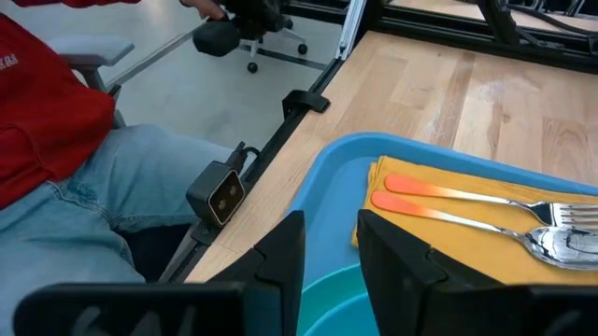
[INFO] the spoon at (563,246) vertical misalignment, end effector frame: Down 0.097 m.
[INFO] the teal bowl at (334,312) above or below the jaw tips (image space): Below.
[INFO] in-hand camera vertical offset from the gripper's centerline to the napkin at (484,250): Down 0.107 m.
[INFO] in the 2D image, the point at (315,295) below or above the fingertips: Below.
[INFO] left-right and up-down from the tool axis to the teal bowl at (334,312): Right 0.016 m and down 0.131 m.
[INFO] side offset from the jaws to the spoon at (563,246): Right 0.215 m.
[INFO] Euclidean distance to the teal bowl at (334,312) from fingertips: 0.157 m.
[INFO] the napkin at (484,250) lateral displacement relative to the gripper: Right 0.153 m.
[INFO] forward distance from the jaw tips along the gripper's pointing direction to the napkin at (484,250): 0.129 m.
